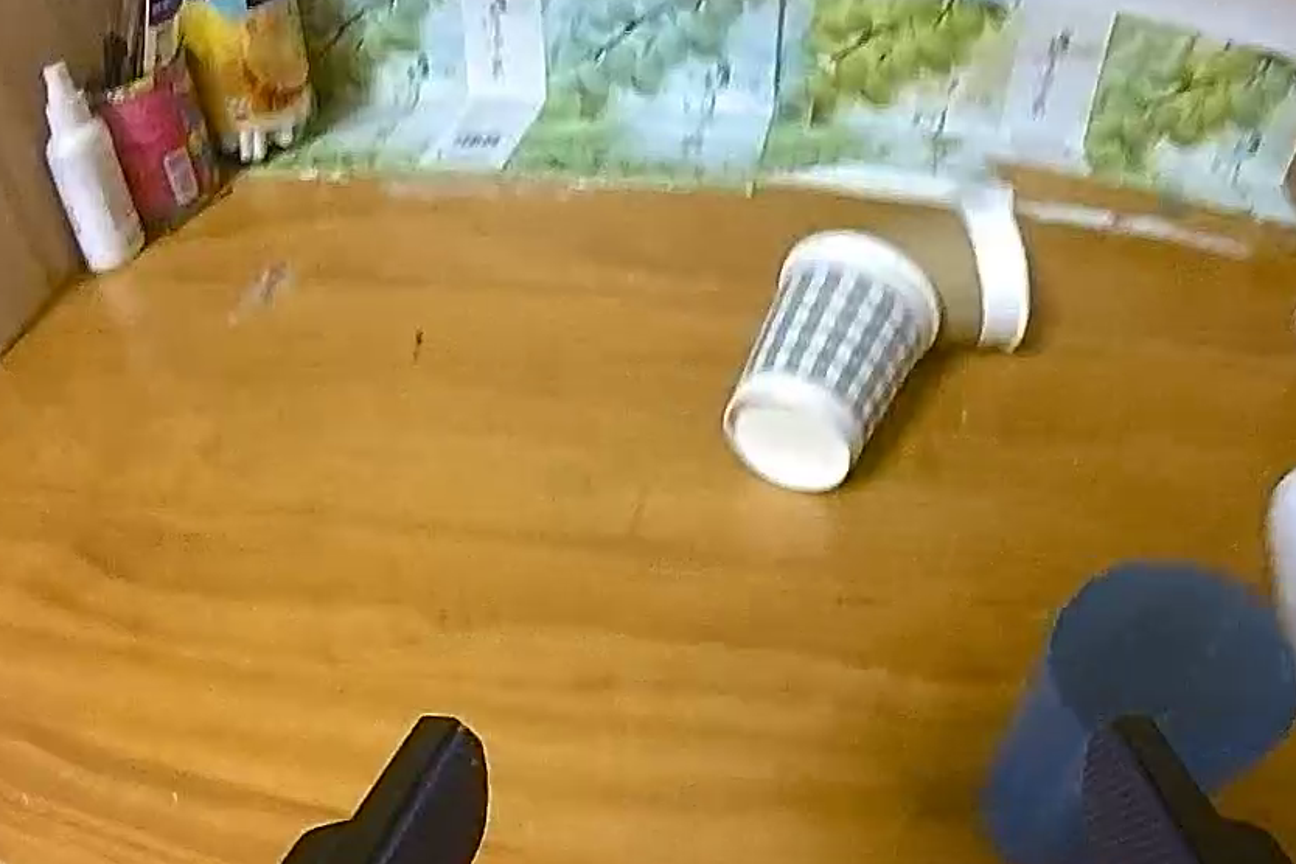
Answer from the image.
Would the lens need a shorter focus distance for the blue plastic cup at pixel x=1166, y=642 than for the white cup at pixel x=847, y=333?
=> yes
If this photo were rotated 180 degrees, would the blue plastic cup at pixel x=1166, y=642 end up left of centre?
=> yes
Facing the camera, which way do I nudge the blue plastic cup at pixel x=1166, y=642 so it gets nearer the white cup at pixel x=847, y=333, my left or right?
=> right
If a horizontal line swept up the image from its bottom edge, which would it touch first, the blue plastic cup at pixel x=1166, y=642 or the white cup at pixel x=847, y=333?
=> the blue plastic cup
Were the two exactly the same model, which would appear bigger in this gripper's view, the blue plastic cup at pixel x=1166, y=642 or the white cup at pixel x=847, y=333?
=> the blue plastic cup
